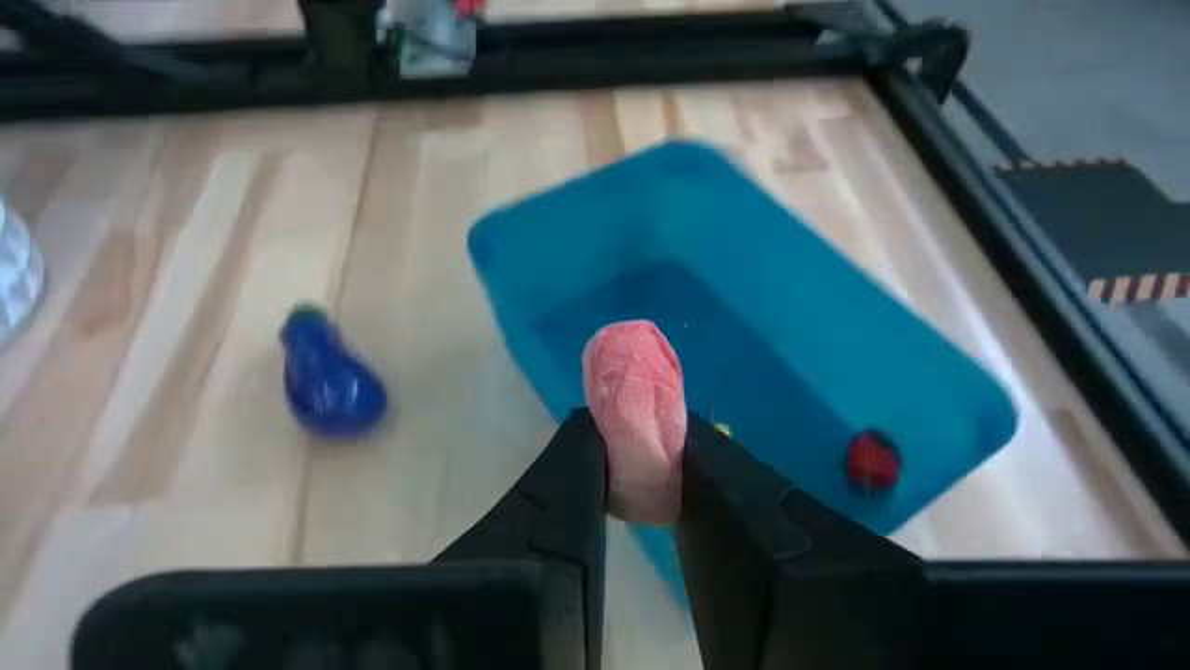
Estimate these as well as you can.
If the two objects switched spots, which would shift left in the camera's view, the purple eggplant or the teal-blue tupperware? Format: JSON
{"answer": "the teal-blue tupperware"}

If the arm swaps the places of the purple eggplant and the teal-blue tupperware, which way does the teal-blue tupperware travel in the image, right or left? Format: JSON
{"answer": "left"}

